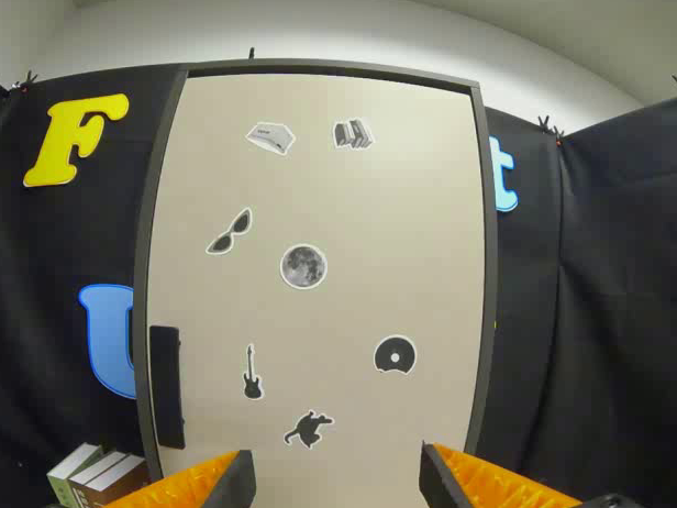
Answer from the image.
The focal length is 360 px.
depth from camera for the point at [452, 59]
48.0 in.
I'd like to know the distance between the point at [228, 408] and the point at [555, 460].
41.9 in.
Give me the range from the camera to the flat handle at [167, 387].
12.6 in.
I want to know how far the point at [179, 157] is from the camera.
14.4 in.
Depth to the point at [228, 408], please.
13.0 in.
How far does the point at [353, 214] lie from the point of view of this shot?
14.6 in.
the point at [324, 189] further than 6 in from cam
True or false?
True.
How far is it from the point at [353, 214] over to the flat handle at [167, 387]?
11.2 in.
